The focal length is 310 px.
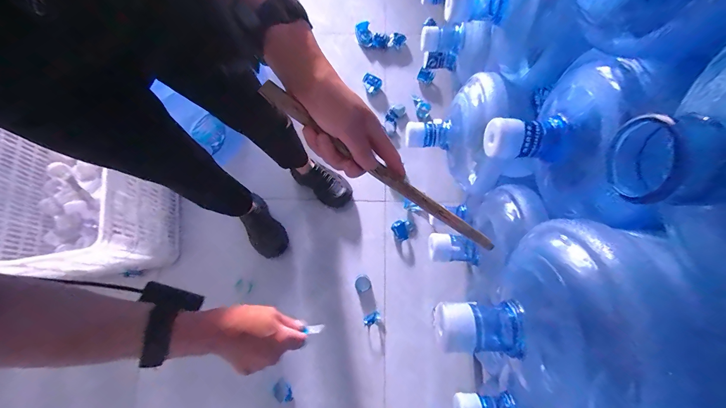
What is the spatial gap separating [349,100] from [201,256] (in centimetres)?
102.8

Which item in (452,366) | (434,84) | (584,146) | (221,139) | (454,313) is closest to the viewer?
(454,313)

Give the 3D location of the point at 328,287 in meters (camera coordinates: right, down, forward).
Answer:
(-0.121, 0.291, 1.067)

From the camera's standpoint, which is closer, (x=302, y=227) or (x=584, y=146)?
(x=584, y=146)

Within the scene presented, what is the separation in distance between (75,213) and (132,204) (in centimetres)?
28.8

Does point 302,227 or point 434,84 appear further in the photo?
point 434,84

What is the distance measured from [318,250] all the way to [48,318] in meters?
0.812

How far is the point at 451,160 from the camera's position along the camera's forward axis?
72.7 cm

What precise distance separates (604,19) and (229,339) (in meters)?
0.627

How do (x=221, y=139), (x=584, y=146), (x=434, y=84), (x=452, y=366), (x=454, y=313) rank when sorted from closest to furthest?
(x=454, y=313)
(x=584, y=146)
(x=452, y=366)
(x=221, y=139)
(x=434, y=84)

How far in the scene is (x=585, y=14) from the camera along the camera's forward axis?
0.421 meters

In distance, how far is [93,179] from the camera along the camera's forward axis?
3.415 ft

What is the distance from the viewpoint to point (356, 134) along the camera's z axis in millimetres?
315

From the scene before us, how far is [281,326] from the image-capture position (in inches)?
15.55

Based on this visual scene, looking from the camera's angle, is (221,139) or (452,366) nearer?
(452,366)

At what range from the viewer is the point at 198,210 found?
1.154 meters

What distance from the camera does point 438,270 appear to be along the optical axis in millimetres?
1054

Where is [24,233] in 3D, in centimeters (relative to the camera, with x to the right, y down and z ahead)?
(-102.8, 8.9, 93.4)

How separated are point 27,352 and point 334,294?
822 mm

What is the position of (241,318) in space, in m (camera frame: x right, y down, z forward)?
(-0.149, 0.141, 0.377)

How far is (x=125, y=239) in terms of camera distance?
84.4 cm

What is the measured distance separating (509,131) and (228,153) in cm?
97.0

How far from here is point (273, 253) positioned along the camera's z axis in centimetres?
108.2
